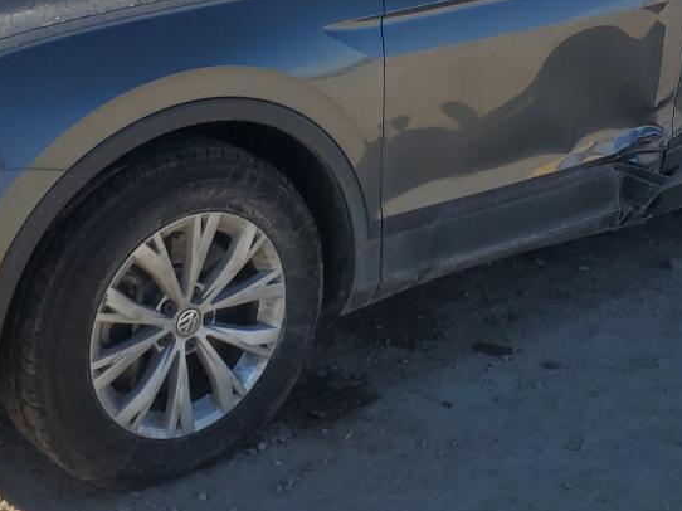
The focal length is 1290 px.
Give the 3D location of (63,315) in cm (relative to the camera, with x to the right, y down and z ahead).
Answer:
(-63, 13, 294)

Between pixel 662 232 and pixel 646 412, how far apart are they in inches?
61.7

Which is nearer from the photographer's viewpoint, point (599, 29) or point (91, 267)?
point (91, 267)

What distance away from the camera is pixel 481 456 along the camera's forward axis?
3571 millimetres

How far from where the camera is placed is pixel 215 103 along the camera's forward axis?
3064 mm

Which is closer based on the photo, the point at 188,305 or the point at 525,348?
the point at 188,305

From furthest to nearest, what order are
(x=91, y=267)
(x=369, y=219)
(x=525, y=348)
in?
(x=525, y=348) > (x=369, y=219) > (x=91, y=267)

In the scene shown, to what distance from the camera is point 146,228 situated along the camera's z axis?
3.01 metres

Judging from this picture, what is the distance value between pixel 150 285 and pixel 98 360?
0.22m

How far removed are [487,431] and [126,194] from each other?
132 cm

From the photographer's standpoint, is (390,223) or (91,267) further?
(390,223)

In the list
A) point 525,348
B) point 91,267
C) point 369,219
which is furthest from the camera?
point 525,348

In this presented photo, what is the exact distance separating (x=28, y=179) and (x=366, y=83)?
0.98m

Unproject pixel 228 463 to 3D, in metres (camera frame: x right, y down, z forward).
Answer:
(-0.30, 0.54, 3.43)

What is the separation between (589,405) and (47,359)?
1.68 m

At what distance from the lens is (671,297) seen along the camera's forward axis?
15.2 feet

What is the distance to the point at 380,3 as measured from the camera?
336 centimetres

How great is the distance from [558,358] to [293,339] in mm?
1082

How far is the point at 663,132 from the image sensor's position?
421 centimetres

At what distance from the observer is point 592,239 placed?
16.7 ft

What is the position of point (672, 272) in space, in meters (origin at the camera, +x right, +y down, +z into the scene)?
(1.23, 0.06, 4.87)

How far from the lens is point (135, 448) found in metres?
3.21

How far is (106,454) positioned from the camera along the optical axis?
125 inches
